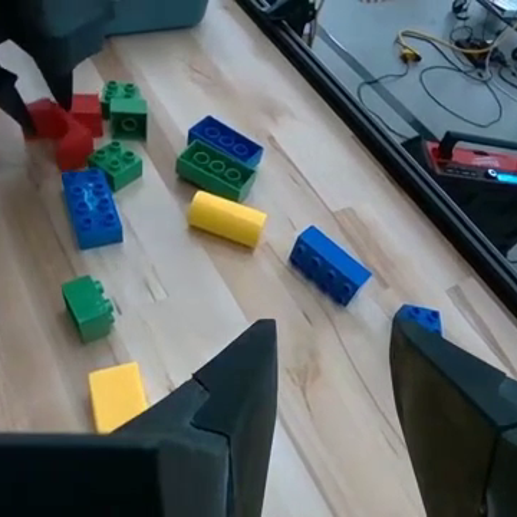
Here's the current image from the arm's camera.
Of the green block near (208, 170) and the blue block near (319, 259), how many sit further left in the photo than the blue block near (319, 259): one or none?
one
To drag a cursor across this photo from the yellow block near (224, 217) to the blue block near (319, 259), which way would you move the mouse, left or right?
right
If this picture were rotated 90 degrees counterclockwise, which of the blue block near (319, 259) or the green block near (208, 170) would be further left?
the green block
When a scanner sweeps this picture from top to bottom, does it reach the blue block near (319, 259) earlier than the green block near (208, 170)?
no
